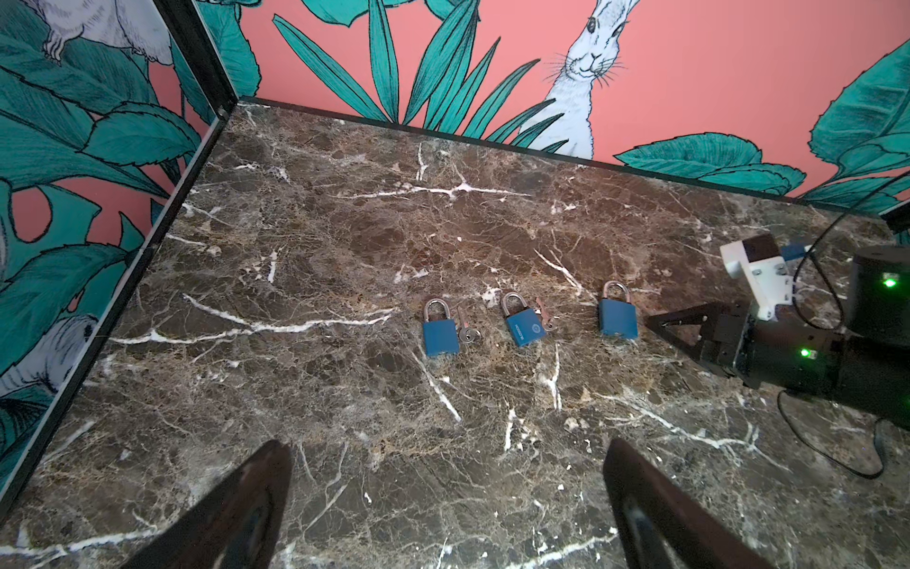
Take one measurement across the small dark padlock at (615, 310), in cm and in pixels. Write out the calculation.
Actual span ≈ 4.7 cm
Opposite edges: (599, 312), (635, 308)
Apparent span = √((635 − 599)² + (312 − 308)²) = 36 px
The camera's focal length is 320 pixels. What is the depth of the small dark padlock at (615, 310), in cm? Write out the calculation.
Depth = focal length × actual span ÷ apparent span = 320 × 4.7 ÷ 36 = 41.8 cm
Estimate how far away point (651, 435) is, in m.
0.356
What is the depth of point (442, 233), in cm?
43.4
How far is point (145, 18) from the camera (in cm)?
38.3
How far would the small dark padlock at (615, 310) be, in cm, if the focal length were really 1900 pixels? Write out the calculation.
Depth = focal length × actual span ÷ apparent span = 1900 × 4.7 ÷ 36 = 248.1 cm
